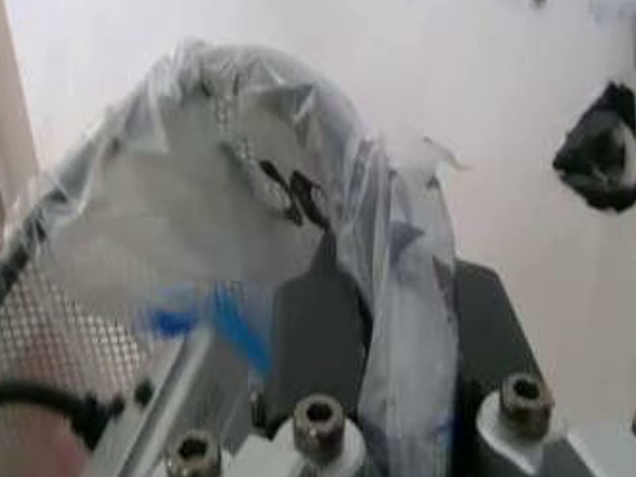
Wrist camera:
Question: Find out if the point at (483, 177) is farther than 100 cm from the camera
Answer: no

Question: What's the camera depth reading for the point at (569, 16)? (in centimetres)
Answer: roughly 43.7 cm

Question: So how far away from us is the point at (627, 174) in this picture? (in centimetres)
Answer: roughly 42.4 cm

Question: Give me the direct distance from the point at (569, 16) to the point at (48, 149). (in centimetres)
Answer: roughly 68.6 cm

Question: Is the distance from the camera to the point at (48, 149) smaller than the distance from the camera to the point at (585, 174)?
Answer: no

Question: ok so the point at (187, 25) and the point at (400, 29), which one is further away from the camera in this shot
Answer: the point at (187, 25)

